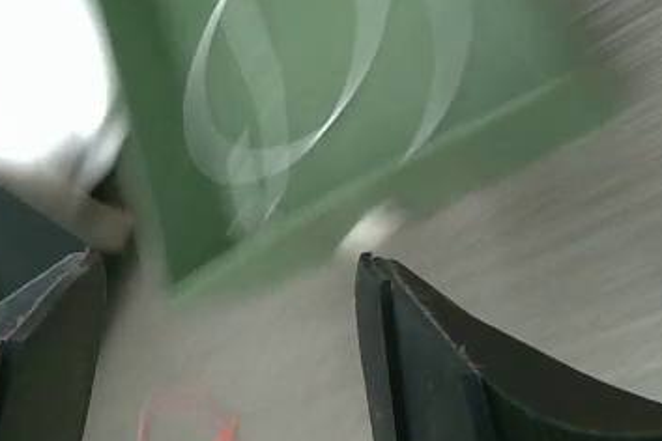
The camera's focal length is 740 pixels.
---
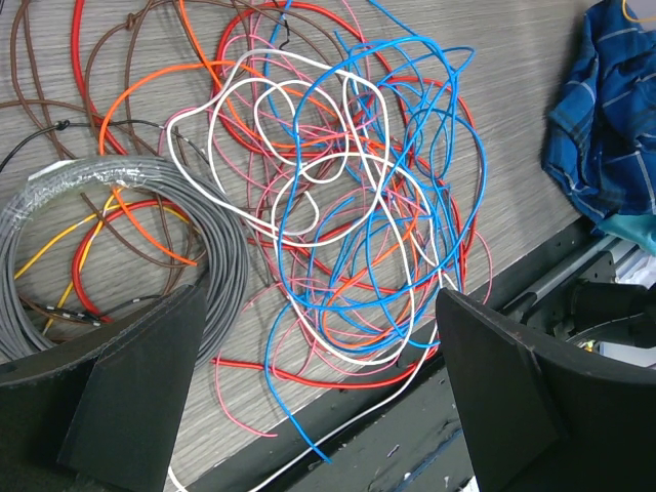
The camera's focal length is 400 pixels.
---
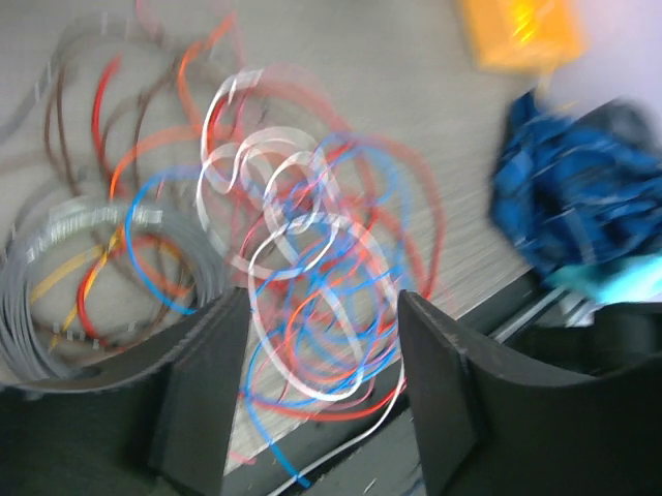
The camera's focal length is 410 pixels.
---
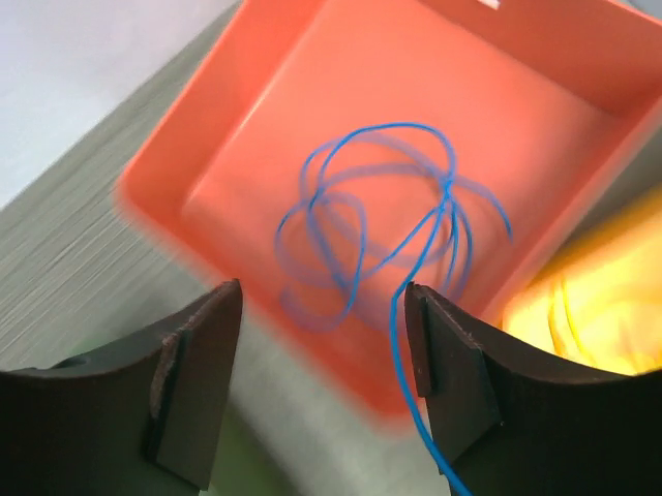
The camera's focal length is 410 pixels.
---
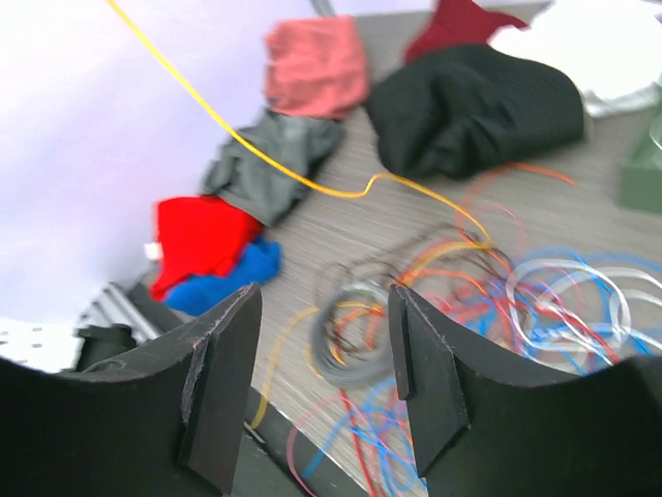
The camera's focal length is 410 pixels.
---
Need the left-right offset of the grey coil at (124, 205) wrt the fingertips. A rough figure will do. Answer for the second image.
98 millimeters left
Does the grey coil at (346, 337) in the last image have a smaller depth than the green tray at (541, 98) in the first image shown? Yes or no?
no
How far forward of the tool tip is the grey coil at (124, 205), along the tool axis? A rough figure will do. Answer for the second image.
around 63 millimeters
